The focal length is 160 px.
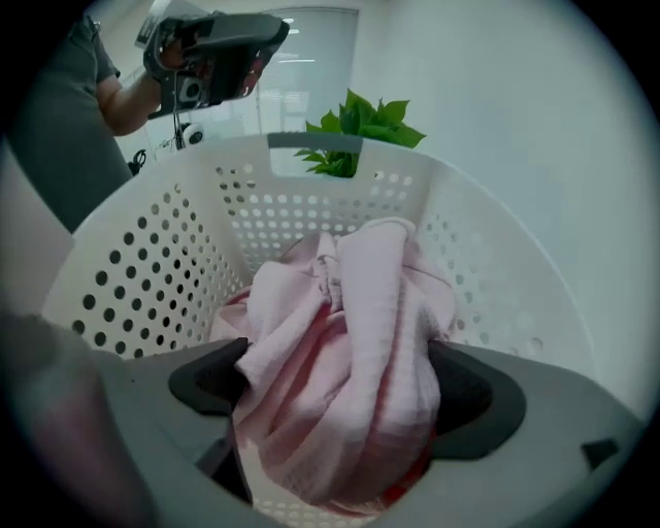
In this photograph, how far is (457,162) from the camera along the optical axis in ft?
1.13

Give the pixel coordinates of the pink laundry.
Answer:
(351, 339)

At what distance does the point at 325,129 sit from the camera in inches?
11.29

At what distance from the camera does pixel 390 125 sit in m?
0.26

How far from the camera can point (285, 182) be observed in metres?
0.14

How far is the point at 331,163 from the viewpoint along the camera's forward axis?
1.116 feet

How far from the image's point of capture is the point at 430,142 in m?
0.46

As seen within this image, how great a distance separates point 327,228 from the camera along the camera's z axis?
0.14 m

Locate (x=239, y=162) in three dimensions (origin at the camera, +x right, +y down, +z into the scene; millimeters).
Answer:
(-92, -102, 127)

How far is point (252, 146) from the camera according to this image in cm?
11.0
